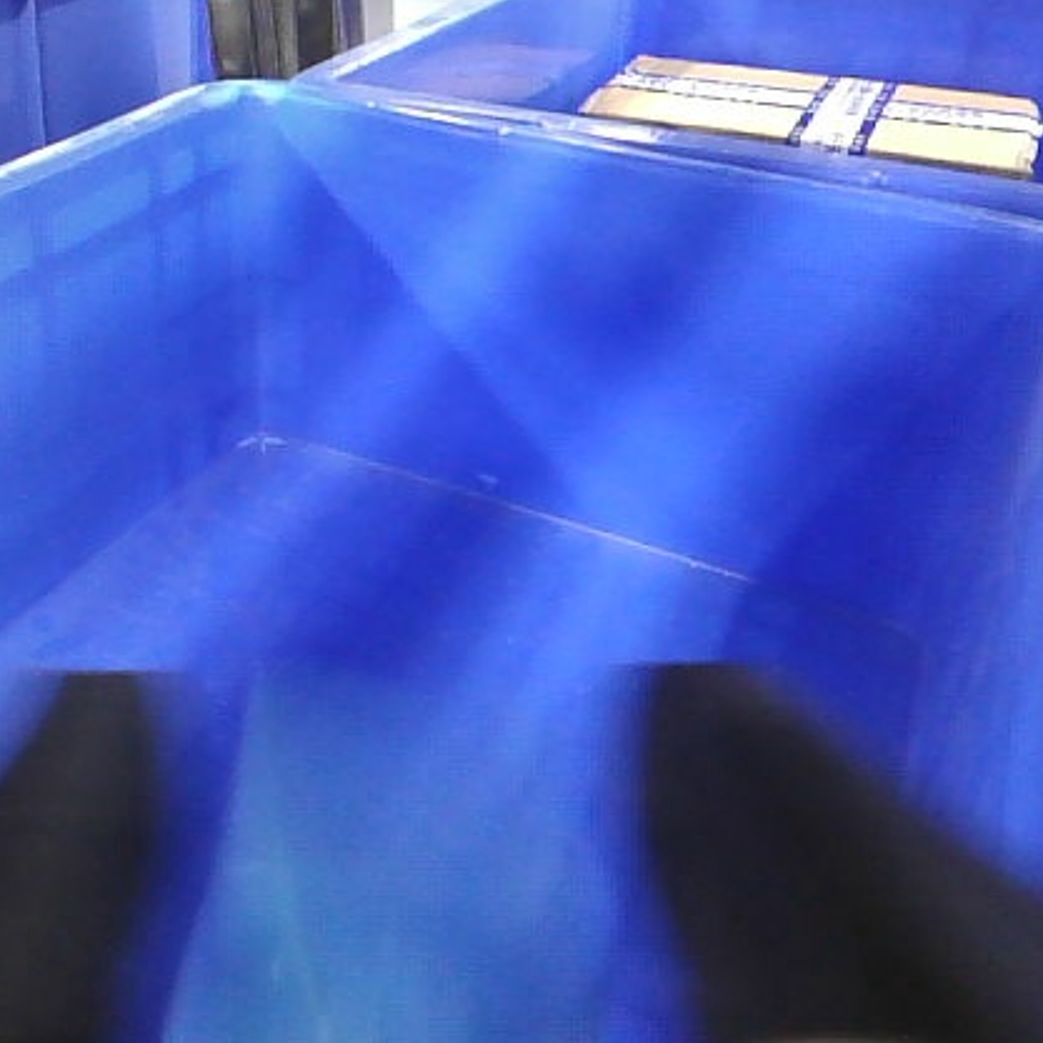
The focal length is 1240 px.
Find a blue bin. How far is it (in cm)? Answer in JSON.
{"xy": [156, 398], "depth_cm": 47.8}
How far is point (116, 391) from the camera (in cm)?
45.3
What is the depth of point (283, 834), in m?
0.369
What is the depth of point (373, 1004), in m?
0.320
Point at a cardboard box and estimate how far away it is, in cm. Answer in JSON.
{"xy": [984, 131], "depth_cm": 71.7}
